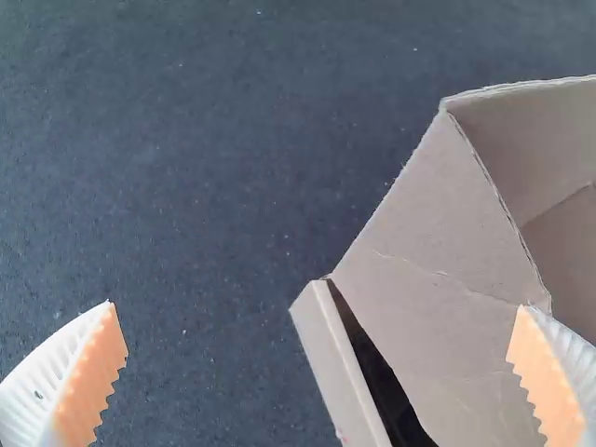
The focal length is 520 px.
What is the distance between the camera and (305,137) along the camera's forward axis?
326mm

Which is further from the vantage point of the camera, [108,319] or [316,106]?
[316,106]

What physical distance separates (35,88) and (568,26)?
0.480m

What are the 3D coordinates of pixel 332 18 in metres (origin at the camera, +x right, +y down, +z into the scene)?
(0.009, -0.164, 0.362)

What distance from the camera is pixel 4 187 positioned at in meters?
0.277

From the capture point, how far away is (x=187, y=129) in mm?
313

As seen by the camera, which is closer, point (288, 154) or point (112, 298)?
point (112, 298)

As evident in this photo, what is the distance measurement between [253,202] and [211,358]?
3.77 inches

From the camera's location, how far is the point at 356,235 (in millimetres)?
312

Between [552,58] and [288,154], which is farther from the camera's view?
[552,58]

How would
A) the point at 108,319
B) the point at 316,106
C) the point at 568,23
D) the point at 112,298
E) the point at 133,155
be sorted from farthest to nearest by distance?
the point at 568,23 → the point at 316,106 → the point at 133,155 → the point at 112,298 → the point at 108,319

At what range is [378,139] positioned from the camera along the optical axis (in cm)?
33.5

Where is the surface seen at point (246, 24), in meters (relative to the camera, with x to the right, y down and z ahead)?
(-0.055, -0.153, 0.347)

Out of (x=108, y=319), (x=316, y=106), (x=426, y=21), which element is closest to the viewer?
(x=108, y=319)

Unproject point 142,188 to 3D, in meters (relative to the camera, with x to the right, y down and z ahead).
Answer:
(-0.109, -0.027, 0.296)

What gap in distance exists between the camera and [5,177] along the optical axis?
27.9 cm

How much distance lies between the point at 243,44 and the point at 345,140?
10.3cm

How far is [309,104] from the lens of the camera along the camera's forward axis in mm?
334

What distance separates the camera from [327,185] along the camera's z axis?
318 millimetres

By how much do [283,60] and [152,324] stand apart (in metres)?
0.198

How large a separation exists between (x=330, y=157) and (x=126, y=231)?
0.444 ft

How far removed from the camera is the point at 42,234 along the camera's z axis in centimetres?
27.4

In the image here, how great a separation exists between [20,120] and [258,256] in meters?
0.198
